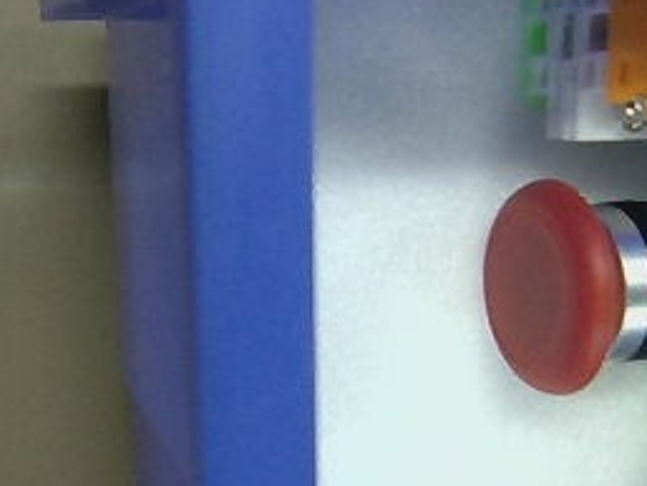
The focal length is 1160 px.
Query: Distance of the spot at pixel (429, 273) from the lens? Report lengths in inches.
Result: Around 10.3 inches.
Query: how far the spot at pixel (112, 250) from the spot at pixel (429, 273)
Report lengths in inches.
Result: Roughly 2.9 inches in a straight line.
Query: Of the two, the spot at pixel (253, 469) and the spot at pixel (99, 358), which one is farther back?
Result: The farther one is the spot at pixel (99, 358).
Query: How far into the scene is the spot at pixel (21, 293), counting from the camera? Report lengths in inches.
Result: 10.6 inches, roughly.
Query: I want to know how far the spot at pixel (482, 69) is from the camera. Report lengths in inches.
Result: Estimated at 10.2 inches.
